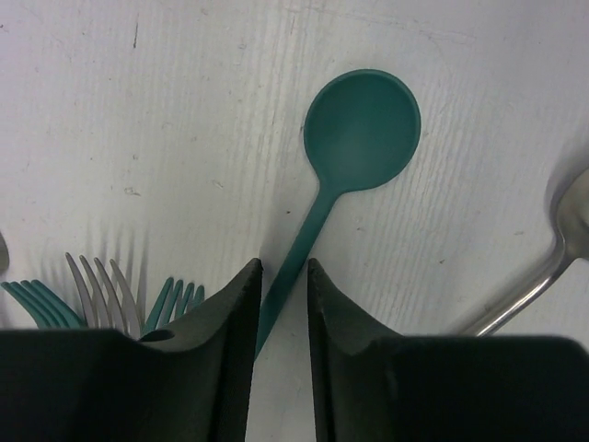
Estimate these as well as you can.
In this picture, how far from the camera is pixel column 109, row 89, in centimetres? Somewhere near 14.7 cm.
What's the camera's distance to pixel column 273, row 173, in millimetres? It's about 148 mm away.
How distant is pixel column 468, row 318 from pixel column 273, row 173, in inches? Estimated: 4.0 in.
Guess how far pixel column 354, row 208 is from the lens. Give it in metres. It's 0.147 m away.
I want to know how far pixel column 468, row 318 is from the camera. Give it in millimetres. 151 mm from the camera.
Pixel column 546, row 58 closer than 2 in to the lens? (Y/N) N.
